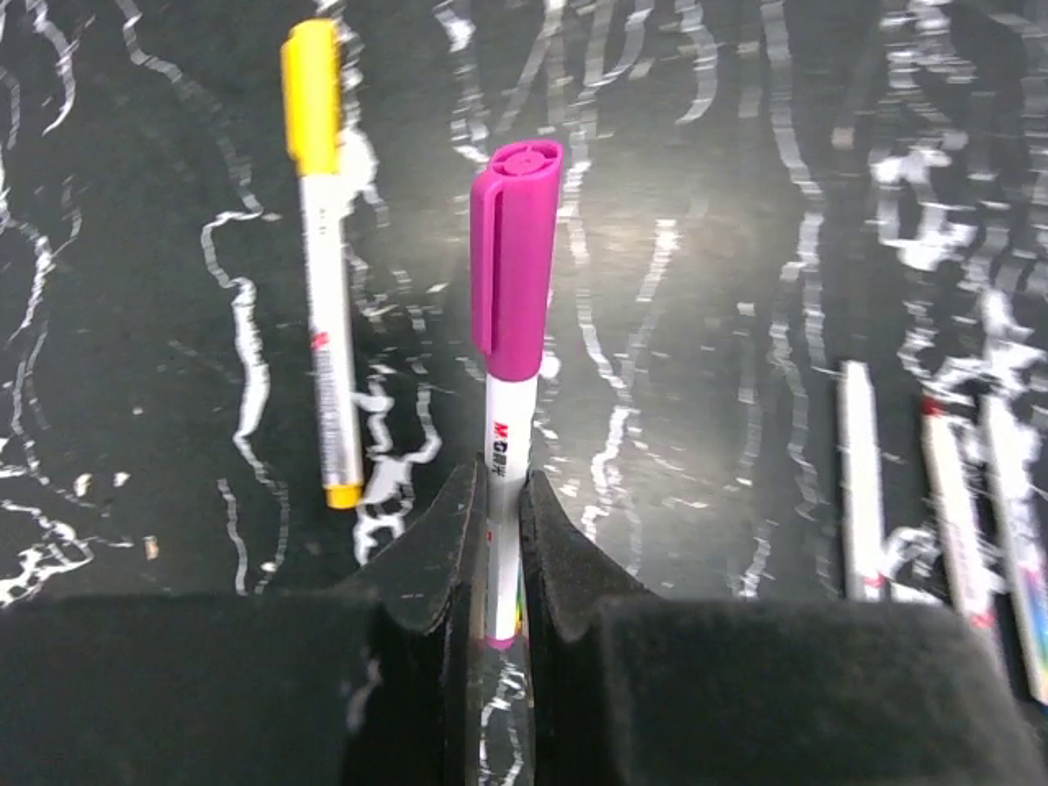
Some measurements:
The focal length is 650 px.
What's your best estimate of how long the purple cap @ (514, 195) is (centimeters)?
4.1

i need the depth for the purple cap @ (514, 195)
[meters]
0.095

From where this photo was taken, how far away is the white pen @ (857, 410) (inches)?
8.6

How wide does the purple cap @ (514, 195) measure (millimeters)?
13

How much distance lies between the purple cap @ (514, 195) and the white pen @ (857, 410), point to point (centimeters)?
17.2

